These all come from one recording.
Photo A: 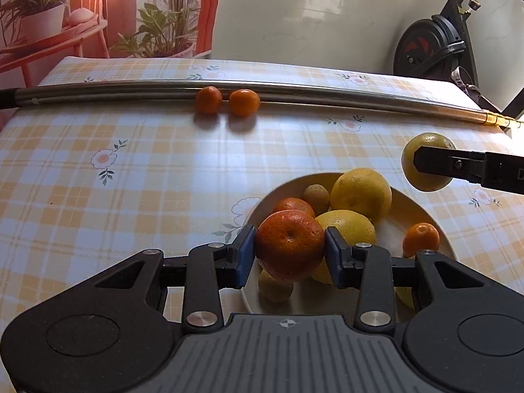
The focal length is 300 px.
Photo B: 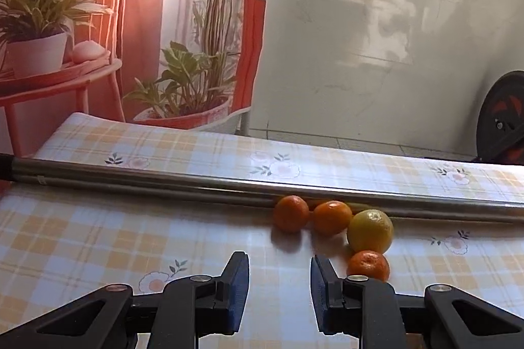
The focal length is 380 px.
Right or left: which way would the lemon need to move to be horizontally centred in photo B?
left
